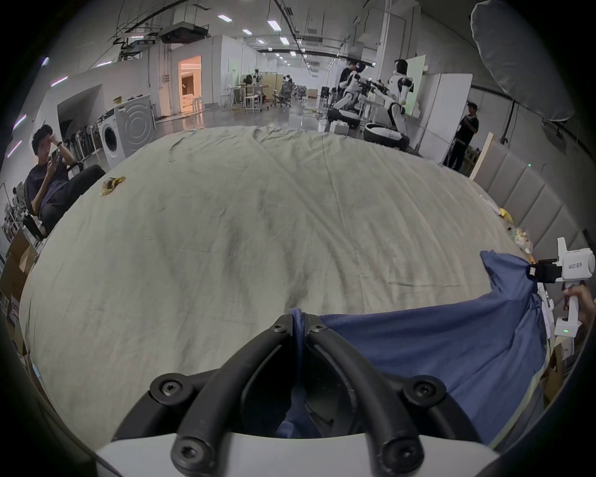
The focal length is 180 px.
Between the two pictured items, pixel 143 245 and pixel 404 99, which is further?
pixel 404 99

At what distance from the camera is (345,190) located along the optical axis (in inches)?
14.19

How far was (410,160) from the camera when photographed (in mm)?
654

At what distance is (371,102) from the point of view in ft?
8.955

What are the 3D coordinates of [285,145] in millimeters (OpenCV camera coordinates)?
(-44, -307, 526)

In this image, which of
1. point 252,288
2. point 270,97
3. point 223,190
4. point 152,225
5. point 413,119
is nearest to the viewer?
point 252,288

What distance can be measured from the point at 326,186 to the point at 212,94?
6.688 metres

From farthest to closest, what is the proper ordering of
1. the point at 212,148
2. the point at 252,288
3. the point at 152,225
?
the point at 212,148, the point at 152,225, the point at 252,288

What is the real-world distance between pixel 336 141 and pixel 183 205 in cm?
60.6

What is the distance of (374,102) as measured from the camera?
2.607 m

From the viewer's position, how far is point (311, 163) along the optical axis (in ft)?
1.449

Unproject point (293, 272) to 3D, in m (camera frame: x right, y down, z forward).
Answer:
(-0.006, 0.040, 0.213)

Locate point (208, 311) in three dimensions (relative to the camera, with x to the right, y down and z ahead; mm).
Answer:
(-98, 78, 166)

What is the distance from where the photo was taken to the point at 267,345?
0.074m

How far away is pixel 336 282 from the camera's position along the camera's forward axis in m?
0.209

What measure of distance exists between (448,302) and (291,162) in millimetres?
452

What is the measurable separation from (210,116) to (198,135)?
4529 mm

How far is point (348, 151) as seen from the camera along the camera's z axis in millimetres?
559

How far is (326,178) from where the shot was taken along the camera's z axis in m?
0.387

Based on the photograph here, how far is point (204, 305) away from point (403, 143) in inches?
116.08

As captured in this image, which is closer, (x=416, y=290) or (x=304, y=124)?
(x=416, y=290)

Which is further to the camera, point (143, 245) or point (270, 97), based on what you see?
point (270, 97)

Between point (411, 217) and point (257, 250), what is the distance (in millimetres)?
317
